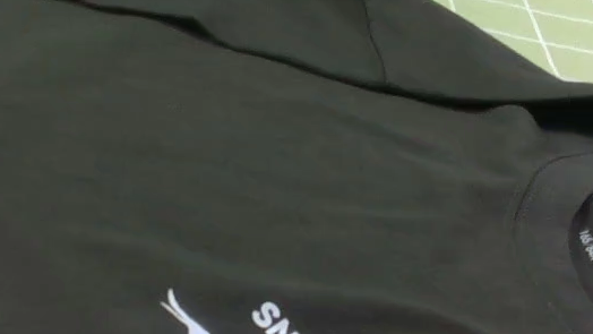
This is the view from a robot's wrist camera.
Input: If you measured from the camera, would pixel x=51, y=162 or pixel x=130, y=315 be closer? Reply in plain English.
Output: Comparing pixel x=51, y=162 and pixel x=130, y=315, the smaller distance from the camera belongs to pixel x=130, y=315.
Input: how far is pixel x=143, y=276 from pixel x=51, y=162 in real life
Reply in plain English.
Output: Going straight from pixel x=51, y=162 to pixel x=143, y=276 covers 6.6 centimetres.
Input: Checking: how far is pixel x=383, y=256 from my camera right now? Reply in plain English.
Output: Looking through the camera, pixel x=383, y=256 is about 37.6 centimetres away.
Input: From where the camera sits, does pixel x=143, y=276 lie nearer than pixel x=207, y=30? Yes or no?
Output: Yes.
Input: At what distance from the camera does pixel x=264, y=223 appear? Reply in plain English.
Output: The depth of pixel x=264, y=223 is 37.3 centimetres.
Input: How much distance separates the camera from pixel x=264, y=76? Reply in plain English.
Output: Relative to the camera, pixel x=264, y=76 sits at a depth of 46.2 centimetres.
Input: Distance, pixel x=130, y=315 to pixel x=207, y=30? Reply in plain English.
Output: As the crow flies, pixel x=130, y=315 to pixel x=207, y=30 is 19.4 centimetres.
Input: Using depth, how far is pixel x=264, y=76 from pixel x=264, y=223? Reply in plain English.
Output: Between pixel x=264, y=76 and pixel x=264, y=223, the distance is 10.8 centimetres.
